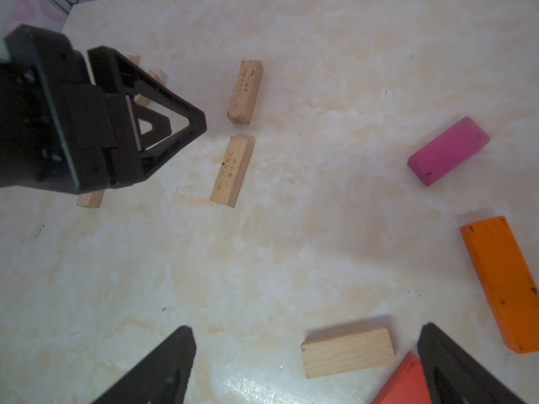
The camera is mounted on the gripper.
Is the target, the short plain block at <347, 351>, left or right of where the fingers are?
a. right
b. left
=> a. right
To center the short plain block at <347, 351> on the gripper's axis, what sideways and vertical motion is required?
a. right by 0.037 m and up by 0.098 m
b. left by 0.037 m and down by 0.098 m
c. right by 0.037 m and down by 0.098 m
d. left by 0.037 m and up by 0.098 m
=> c. right by 0.037 m and down by 0.098 m
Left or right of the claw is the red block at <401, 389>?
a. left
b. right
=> b. right
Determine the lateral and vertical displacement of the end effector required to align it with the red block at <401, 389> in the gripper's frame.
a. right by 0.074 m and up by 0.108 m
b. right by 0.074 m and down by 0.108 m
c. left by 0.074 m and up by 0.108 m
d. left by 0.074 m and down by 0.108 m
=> b. right by 0.074 m and down by 0.108 m
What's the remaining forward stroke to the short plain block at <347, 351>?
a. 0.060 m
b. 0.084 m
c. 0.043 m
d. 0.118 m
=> a. 0.060 m
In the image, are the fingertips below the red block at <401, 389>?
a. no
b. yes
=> a. no
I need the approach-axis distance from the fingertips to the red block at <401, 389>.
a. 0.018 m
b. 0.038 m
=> b. 0.038 m
